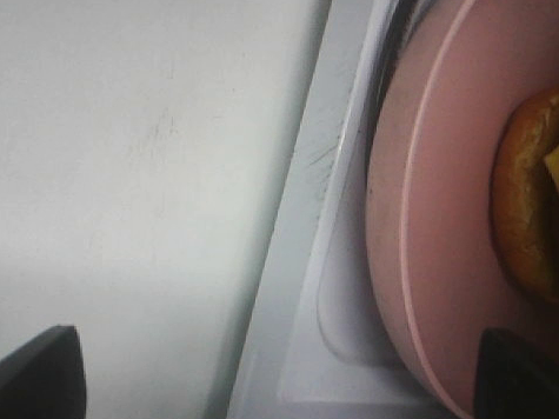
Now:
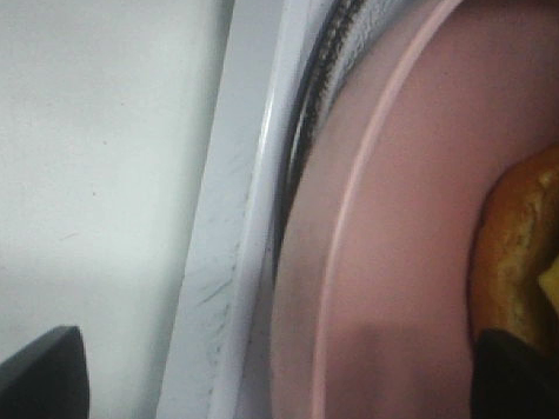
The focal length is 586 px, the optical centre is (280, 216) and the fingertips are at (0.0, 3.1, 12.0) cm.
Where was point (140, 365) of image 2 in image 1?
[258, 206]
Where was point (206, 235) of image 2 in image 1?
[315, 120]
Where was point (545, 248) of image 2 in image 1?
[550, 145]
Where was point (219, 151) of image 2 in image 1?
[327, 61]
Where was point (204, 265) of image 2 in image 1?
[312, 139]
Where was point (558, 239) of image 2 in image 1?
out of view
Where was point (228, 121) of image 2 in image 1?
[335, 40]
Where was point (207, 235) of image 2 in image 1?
[316, 120]
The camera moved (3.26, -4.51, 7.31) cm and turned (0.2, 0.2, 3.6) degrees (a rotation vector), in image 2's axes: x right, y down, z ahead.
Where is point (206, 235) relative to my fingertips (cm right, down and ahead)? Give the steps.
In image 1: (315, 120)
Lens distortion: small
Corrected for the turn = (315, 120) rotated by (-0.2, -0.2, -3.6) degrees = (307, 120)
Disparity in y = 120 - 235 = -115 px
Pixels from centre = 120 - 216 = -96 px
Depth = (focal length * move down - pixels from centre * move ahead) / disparity = (586 * (-4.51) - (-96) * 7.31) / (-115) = (-2642.86 - (-701.76)) / (-115) = -1941.1 / (-115) = 16.9 cm
Right of the camera = (x - centre x) * depth / focal length = (206 - 280) * 16.9 / 586 = -2.1 cm
Down from the camera = (y - centre y) * depth / focal length = (235 - 216) * 16.9 / 586 = 0.5 cm
Offset = (right, down, depth) - fingertips = (-2.1, 0.5, 16.9) - (0.0, 3.1, 12.0) = (-2.1, -2.6, 4.9) cm
Between the fingers? no
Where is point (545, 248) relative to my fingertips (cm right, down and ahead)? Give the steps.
In image 1: (550, 145)
Lens distortion: small
Corrected for the turn = (550, 145) rotated by (-0.2, -0.2, -3.6) degrees = (542, 130)
Disparity in y = 130 - 248 = -118 px
Pixels from centre = 130 - 216 = -86 px
Depth = (focal length * move down - pixels from centre * move ahead) / disparity = (586 * (-4.51) - (-86) * 7.31) / (-118) = (-2642.86 - (-628.66)) / (-118) = -2014.2 / (-118) = 17.1 cm
Right of the camera = (x - centre x) * depth / focal length = (545 - 280) * 17.1 / 586 = 7.7 cm
Down from the camera = (y - centre y) * depth / focal length = (248 - 216) * 17.1 / 586 = 0.9 cm
Offset = (right, down, depth) - fingertips = (7.7, 0.9, 17.1) - (0.0, 3.1, 12.0) = (7.7, -2.2, 5.1) cm
Between the fingers? no
